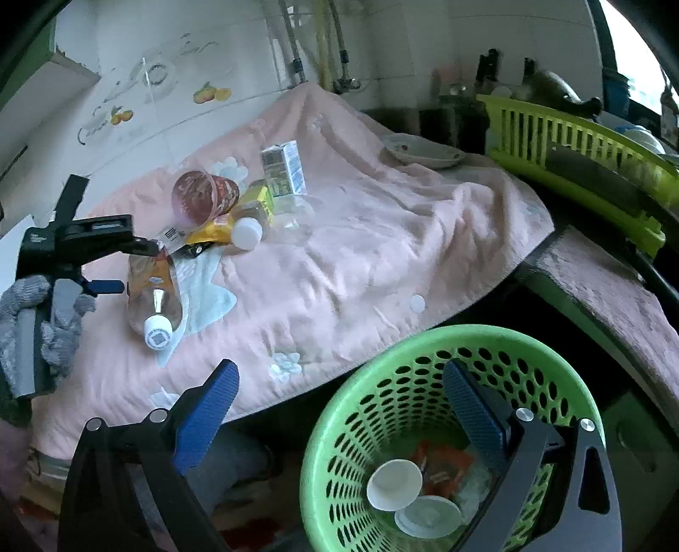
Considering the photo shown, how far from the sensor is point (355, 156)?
49.3 cm

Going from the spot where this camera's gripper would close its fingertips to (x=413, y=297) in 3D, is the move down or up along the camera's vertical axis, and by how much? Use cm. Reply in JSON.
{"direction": "up", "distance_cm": 2.5}

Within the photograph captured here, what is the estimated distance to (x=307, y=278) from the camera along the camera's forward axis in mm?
267

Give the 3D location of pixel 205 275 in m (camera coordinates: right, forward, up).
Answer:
(-0.173, 0.308, 0.017)

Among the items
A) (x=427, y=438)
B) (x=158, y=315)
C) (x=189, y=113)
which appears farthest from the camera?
(x=189, y=113)

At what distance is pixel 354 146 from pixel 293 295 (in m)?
0.404

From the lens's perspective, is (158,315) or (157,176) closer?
(158,315)

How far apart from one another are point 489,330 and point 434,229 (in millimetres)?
135

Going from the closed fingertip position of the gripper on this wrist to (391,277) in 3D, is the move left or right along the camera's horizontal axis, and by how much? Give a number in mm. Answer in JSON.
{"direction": "right", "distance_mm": 57}

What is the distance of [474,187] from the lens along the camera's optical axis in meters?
0.318

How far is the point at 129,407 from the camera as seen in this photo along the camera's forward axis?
19.2 centimetres

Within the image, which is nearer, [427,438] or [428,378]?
[428,378]

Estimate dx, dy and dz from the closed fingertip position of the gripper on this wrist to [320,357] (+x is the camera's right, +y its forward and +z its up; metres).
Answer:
(-0.022, 0.162, -0.041)

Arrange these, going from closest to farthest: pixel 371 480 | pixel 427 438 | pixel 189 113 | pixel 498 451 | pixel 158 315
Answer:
1. pixel 498 451
2. pixel 158 315
3. pixel 371 480
4. pixel 427 438
5. pixel 189 113

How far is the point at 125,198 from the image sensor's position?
45.2 cm

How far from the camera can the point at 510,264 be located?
0.251 meters

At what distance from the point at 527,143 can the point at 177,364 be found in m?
0.597

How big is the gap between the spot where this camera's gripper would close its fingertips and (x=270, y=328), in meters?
0.135

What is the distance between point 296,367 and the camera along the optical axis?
0.281 meters

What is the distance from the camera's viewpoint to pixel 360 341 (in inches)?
12.19

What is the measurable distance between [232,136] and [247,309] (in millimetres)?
518

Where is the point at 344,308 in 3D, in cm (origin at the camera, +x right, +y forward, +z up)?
(0.6, 27.4, -2.0)

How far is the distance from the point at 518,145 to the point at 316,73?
1.790 ft

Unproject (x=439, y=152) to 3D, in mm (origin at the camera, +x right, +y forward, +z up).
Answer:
(241, 528, 324)

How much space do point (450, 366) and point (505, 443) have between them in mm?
46

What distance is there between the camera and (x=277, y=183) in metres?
0.364

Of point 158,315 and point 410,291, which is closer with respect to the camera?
point 158,315
